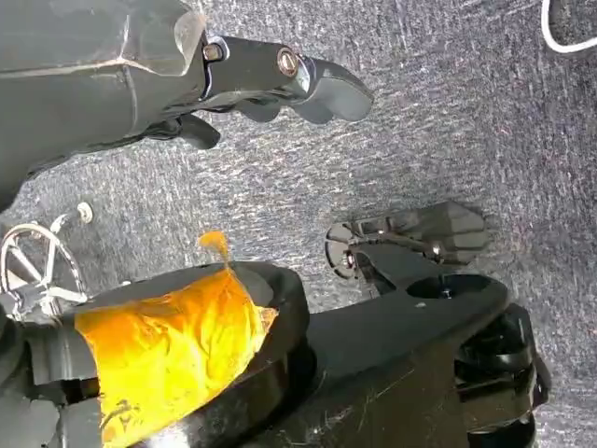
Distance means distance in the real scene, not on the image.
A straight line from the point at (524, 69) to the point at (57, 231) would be 39 inches long.
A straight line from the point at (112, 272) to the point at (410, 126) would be 29 inches long.
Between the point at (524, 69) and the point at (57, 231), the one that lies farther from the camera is the point at (57, 231).
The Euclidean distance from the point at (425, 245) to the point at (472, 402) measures 17 inches.
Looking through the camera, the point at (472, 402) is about 7 inches away.
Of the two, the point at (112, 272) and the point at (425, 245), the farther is the point at (112, 272).
